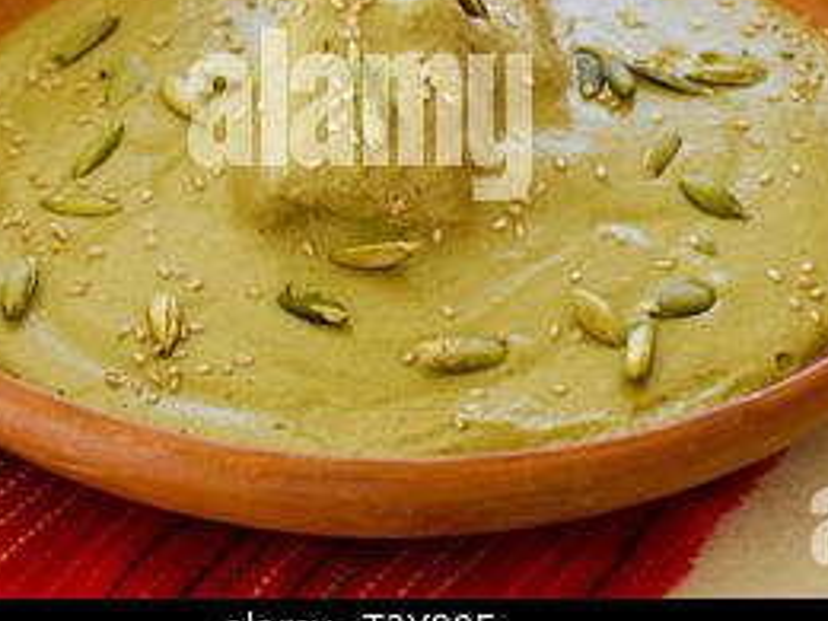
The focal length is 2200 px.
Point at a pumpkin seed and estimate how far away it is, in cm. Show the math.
Location: (730, 74)
Edges: (689, 74), (765, 74)
Apparent size = 765 - 689 = 76 px
Physical size ~ 1.6 cm
Distance from the camera = focal length * physical size / apparent size = 2200 * 1.6 / 76 = 46.3 cm
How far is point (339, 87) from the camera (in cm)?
43.8
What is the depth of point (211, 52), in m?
0.487
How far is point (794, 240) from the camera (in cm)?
43.6
